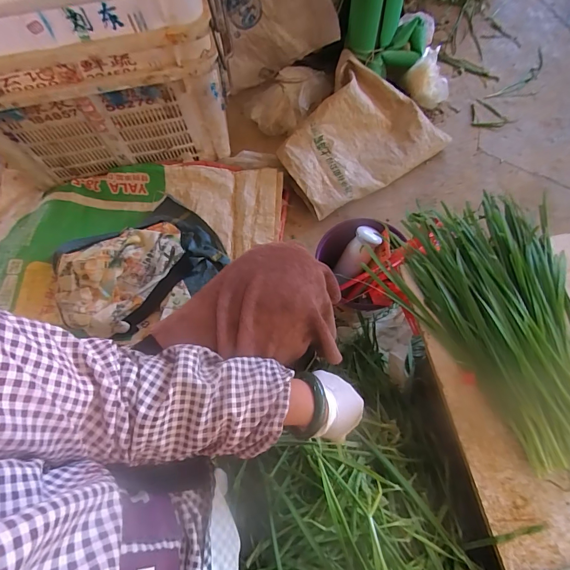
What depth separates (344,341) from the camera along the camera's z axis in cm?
82.5

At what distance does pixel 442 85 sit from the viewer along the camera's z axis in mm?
1184

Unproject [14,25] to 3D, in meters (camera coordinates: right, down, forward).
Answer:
(-0.483, -0.464, 0.627)

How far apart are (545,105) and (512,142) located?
21.8 centimetres

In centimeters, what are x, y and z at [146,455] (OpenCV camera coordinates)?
(-13.2, 16.4, 33.6)

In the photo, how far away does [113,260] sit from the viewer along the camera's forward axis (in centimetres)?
86.3

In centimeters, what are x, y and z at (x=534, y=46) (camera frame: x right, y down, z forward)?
(98.3, -93.9, 138.2)

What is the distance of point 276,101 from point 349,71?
0.821 feet

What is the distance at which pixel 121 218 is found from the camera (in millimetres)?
1039

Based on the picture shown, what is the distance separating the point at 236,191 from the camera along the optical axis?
1.065 meters

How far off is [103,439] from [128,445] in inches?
0.90

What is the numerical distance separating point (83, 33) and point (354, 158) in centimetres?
74.1

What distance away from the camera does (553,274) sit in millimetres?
563

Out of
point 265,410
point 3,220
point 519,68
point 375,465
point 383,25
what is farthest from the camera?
point 519,68

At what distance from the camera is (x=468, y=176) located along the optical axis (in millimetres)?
1098

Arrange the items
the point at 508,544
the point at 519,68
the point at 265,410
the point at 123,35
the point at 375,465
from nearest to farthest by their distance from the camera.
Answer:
the point at 265,410 < the point at 508,544 < the point at 375,465 < the point at 123,35 < the point at 519,68

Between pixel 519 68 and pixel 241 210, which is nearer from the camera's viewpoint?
pixel 241 210

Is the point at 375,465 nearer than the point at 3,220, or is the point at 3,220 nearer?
the point at 375,465

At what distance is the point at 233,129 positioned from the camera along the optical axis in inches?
47.03

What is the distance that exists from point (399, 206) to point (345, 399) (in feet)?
2.544

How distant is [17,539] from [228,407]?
0.195 meters

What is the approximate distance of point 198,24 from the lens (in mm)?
713

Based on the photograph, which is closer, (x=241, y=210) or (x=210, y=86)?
(x=210, y=86)
